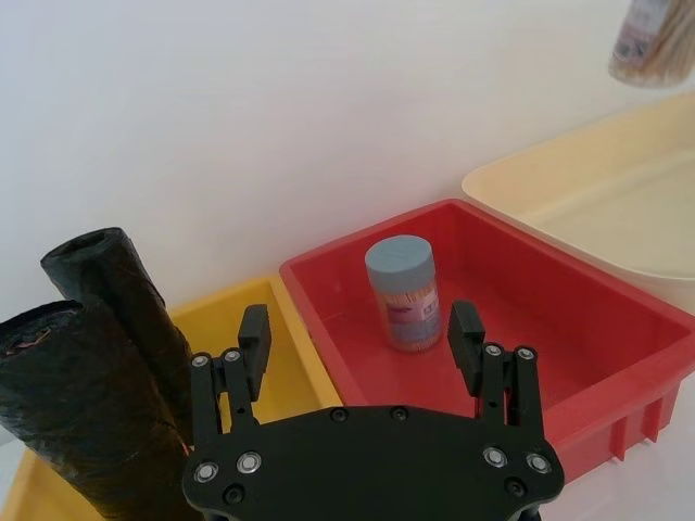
<question>Of the two, pixel (264, 283) and pixel (458, 454), which one is farther back?</question>
<answer>Pixel (264, 283).</answer>
<question>What's the z-distance of pixel (495, 114) from the camera (mm)?</question>
<answer>458 mm.</answer>
<question>Compare pixel (291, 124) with pixel (135, 366): which one is closer to the camera?</question>
<answer>Pixel (135, 366).</answer>
<question>Find the depth of pixel (643, 331). [mm]</question>
<answer>248 mm.</answer>
<question>How far is pixel (607, 191) from where the picture was taken (mm)?</question>
<answer>502 mm.</answer>
